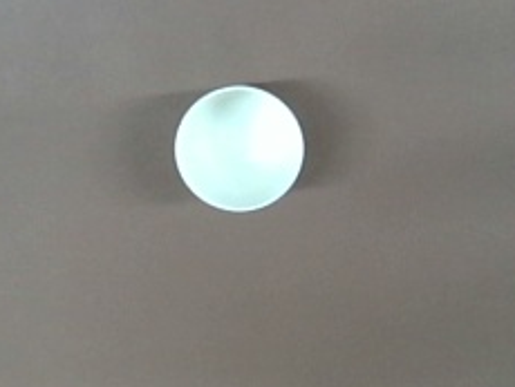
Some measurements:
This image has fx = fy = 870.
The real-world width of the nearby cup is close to 0.077 m.
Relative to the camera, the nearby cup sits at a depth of 0.518 m.
